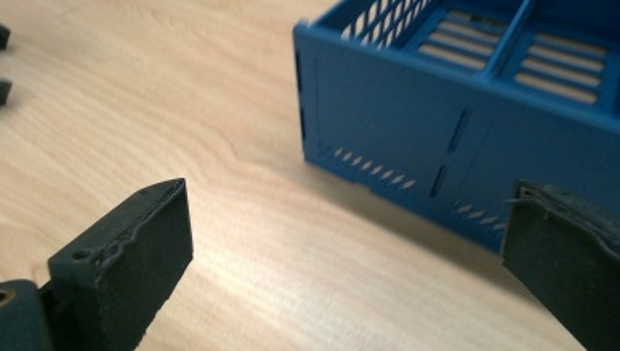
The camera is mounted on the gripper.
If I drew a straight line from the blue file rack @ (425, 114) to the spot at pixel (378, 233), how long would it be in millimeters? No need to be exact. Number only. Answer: 75
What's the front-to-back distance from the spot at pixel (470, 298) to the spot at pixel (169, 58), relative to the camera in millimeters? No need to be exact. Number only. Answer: 142
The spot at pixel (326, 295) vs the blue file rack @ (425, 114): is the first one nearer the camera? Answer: no
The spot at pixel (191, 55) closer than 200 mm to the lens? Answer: no
